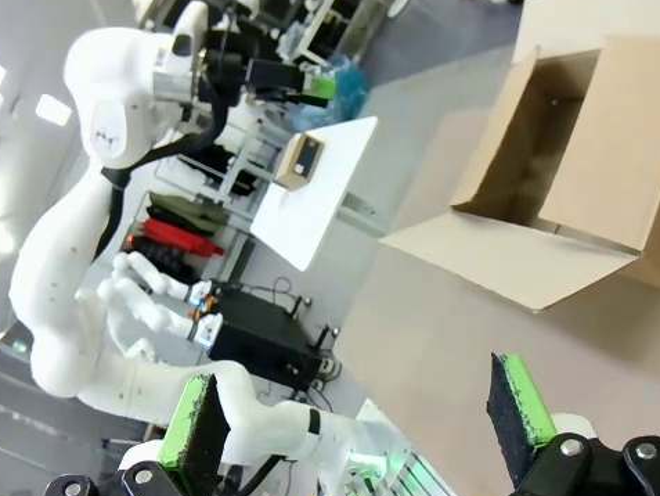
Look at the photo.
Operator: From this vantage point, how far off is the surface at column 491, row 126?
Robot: Around 68.6 centimeters.
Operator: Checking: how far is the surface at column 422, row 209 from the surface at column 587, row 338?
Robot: Around 53.7 centimeters.
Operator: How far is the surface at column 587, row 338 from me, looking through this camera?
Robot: Around 53.4 centimeters.
